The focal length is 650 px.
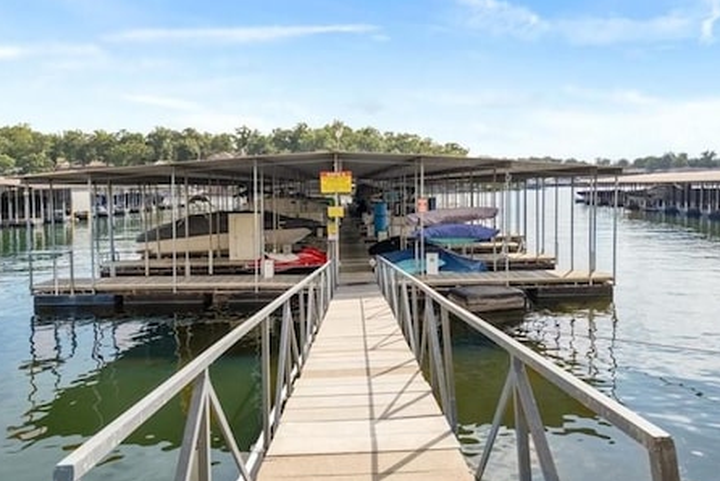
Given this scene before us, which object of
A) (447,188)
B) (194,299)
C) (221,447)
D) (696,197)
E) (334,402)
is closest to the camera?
(334,402)

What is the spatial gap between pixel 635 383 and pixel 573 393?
904 centimetres

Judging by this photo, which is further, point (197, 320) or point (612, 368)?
point (197, 320)

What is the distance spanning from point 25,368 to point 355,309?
611 cm

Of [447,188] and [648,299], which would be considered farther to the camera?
[447,188]

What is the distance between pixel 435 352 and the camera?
623 centimetres

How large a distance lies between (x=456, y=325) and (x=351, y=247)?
363 inches

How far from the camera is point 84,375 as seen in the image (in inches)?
460

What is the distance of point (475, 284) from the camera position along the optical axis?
51.1ft

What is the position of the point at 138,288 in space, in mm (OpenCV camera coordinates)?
(-5178, 1104, 15275)

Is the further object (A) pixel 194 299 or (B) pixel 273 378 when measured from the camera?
(A) pixel 194 299

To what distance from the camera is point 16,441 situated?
856cm

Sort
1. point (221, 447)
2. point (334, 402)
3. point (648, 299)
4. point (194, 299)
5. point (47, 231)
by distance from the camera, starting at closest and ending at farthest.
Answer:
point (334, 402), point (221, 447), point (194, 299), point (648, 299), point (47, 231)

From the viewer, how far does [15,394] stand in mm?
10484

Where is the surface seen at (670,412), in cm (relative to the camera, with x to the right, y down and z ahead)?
(431, 238, 929)

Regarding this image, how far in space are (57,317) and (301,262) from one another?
598 centimetres

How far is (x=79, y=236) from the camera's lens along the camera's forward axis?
1662 inches

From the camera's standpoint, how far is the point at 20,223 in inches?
1926

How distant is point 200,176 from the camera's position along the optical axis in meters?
20.1

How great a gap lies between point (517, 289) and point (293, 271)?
5.91m

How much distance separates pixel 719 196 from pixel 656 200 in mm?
13303

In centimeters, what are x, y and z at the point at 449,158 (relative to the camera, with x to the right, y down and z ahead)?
(206, -188, 1495)

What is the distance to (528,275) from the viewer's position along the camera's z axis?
16.9 m
